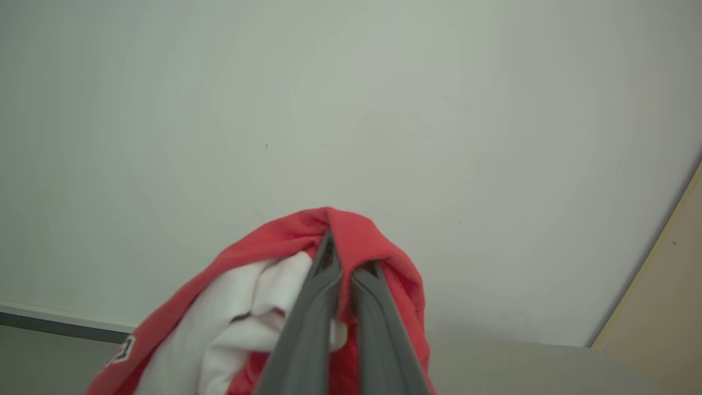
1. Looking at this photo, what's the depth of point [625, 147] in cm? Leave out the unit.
72
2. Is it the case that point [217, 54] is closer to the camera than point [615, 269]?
yes
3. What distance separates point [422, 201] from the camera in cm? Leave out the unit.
69
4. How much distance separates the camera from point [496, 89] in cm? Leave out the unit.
63
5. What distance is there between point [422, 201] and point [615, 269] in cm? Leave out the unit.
79
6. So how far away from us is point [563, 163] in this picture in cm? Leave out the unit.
72
